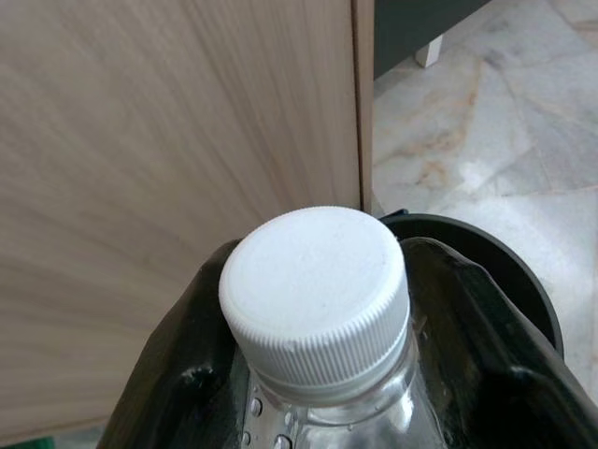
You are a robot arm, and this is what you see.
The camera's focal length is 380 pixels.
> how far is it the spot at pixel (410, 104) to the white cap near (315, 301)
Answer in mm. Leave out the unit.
892
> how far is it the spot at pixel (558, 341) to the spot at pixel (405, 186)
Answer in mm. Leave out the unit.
480
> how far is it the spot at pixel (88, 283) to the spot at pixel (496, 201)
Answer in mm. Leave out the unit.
741
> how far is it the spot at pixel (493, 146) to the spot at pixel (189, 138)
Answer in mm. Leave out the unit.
725
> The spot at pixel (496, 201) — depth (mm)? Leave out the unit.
777
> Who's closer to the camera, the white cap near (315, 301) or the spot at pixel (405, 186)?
white cap near (315, 301)
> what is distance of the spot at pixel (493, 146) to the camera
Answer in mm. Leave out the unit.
810
